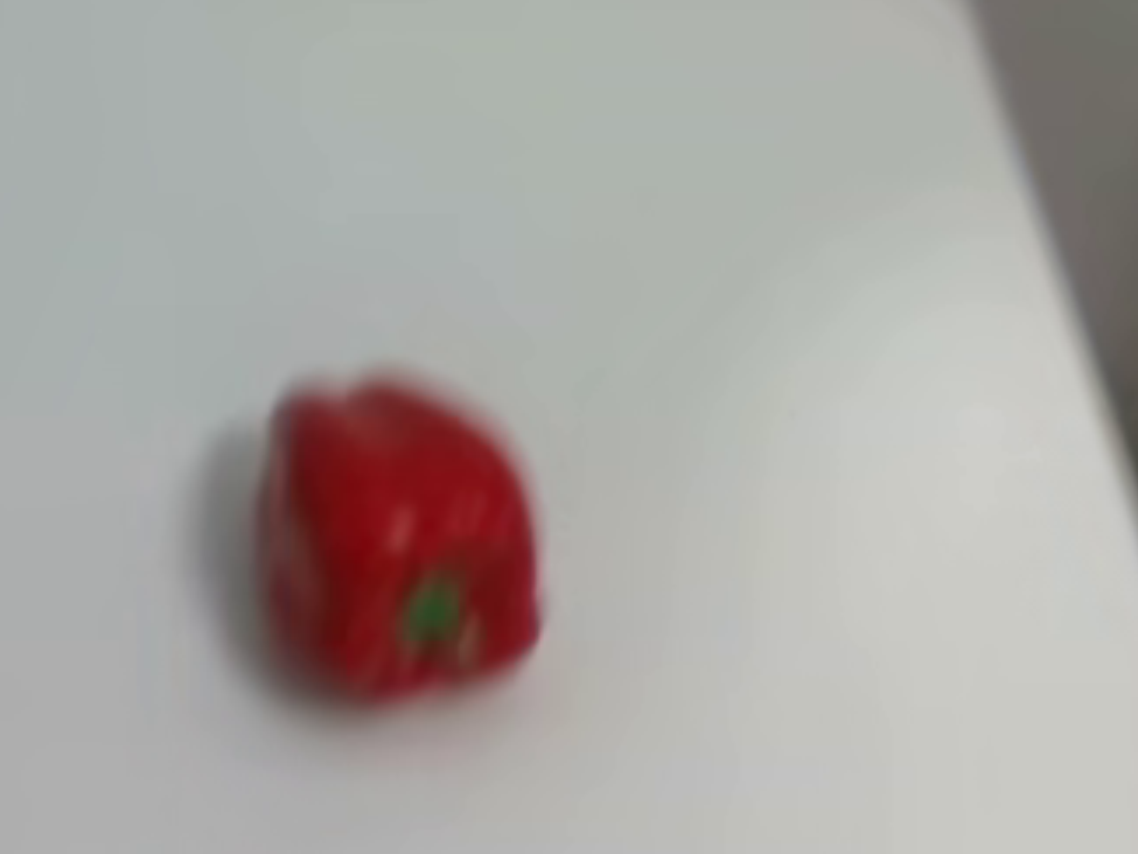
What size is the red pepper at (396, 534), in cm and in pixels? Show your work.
True span ≈ 8.2 cm
Endpoints: (375, 379), (417, 688)
Span in pixels = √((417 - 375)² + (688 - 379)²) = 312 px
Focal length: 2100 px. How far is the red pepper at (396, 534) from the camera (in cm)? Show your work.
Depth = focal length × true span / span in pixels = 2100 × 8.2 / 312 = 55.2 cm
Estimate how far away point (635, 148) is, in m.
0.700
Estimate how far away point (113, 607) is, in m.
0.563
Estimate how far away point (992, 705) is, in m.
0.562
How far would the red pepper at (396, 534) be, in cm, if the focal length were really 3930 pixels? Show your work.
Depth = focal length × true span / span in pixels = 3930 × 8.2 / 312 = 103.3 cm
